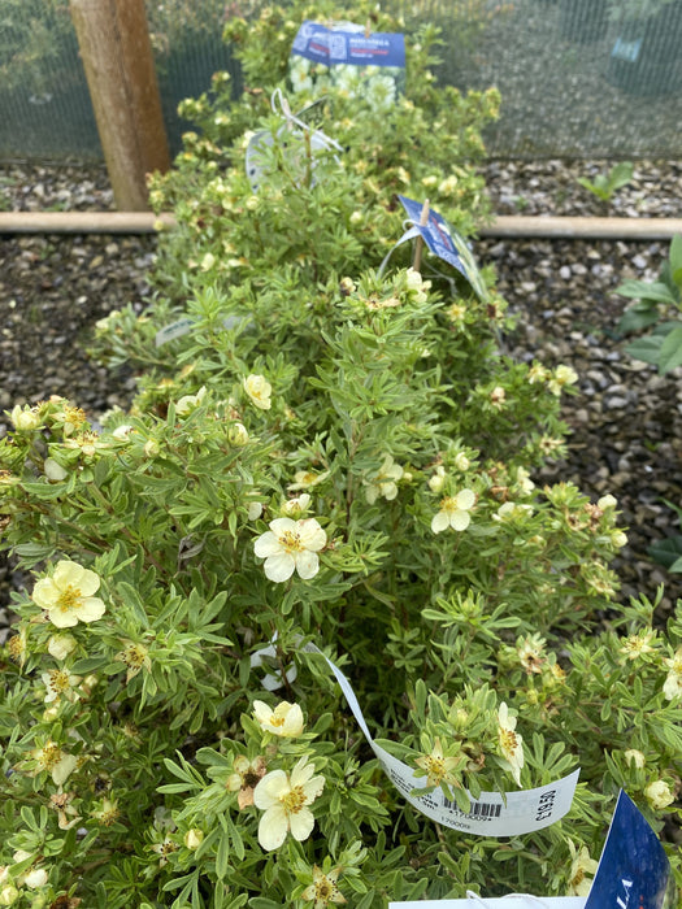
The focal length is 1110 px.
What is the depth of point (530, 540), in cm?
58.4
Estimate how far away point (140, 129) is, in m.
1.122
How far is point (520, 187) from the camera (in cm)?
125.9
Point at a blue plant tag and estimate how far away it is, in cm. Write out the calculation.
Position in the image: (350, 46)
Edges: (294, 40), (404, 51)
Size in pixels = √((404 - 294)² + (51 - 40)²) = 111 px
True size ≈ 9.6 cm
Distance = focal length · true size / size in pixels = 1110 · 9.6 / 111 = 96.0 cm
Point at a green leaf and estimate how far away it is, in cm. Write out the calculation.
Position in the image: (647, 291)
Edges: (617, 287), (674, 298)
Size in pixels = √((674 - 617)² + (298 - 287)²) = 58 px
True size ≈ 4.6 cm
Distance = focal length · true size / size in pixels = 1110 · 4.6 / 58 = 88.0 cm
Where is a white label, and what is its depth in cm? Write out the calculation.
Position in the image: (479, 808)
Edges: (305, 647), (547, 826)
Size in pixels = √((547 - 305)² + (826 - 647)²) = 301 px
True size ≈ 13.2 cm
Distance = focal length · true size / size in pixels = 1110 · 13.2 / 301 = 48.7 cm
